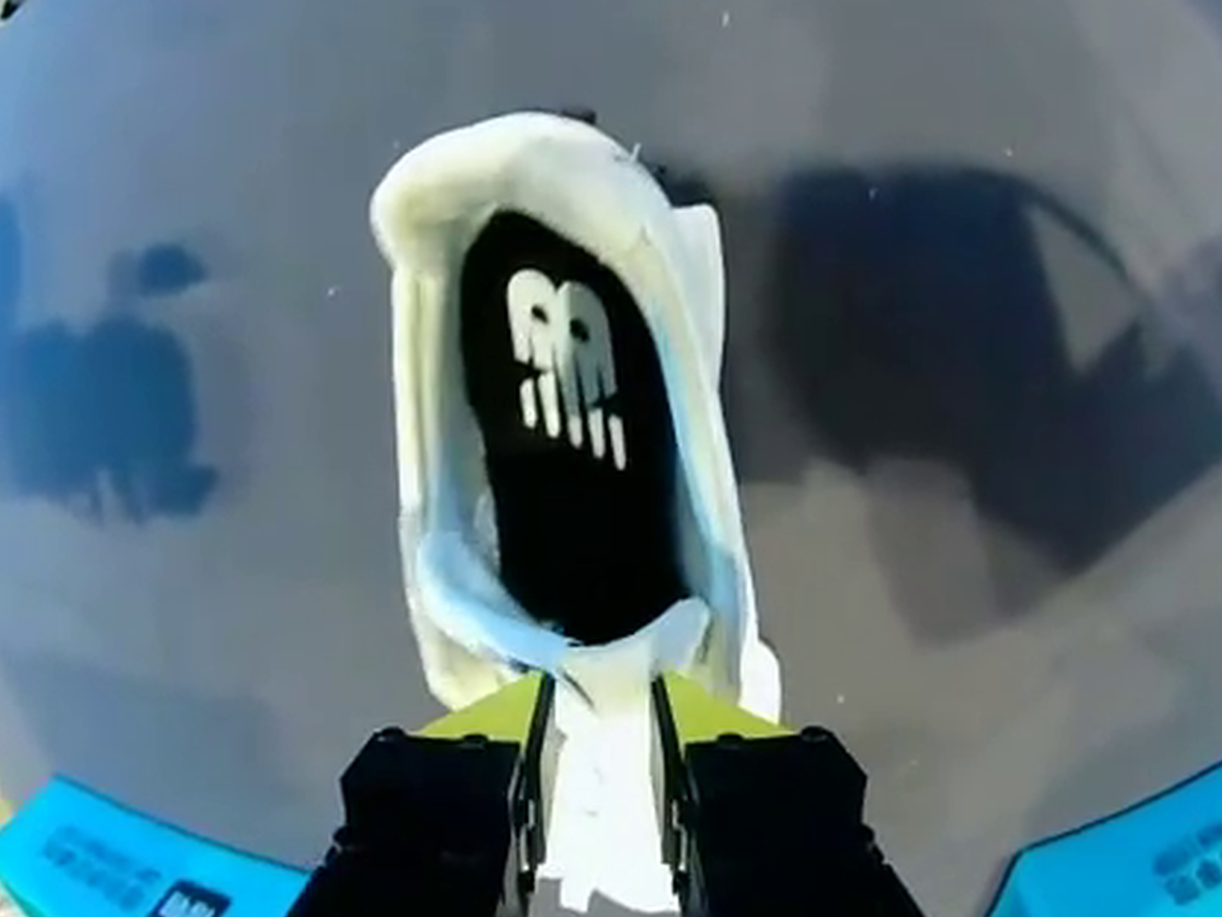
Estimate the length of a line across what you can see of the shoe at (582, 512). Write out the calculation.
True size ≈ 8.0 cm
Edge pixels: (401, 537), (736, 492)
Size in the image = √((736 − 401)² + (537 − 492)²) = 338 px
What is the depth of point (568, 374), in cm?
18.1
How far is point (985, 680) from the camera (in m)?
0.225
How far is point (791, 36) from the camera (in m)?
0.187
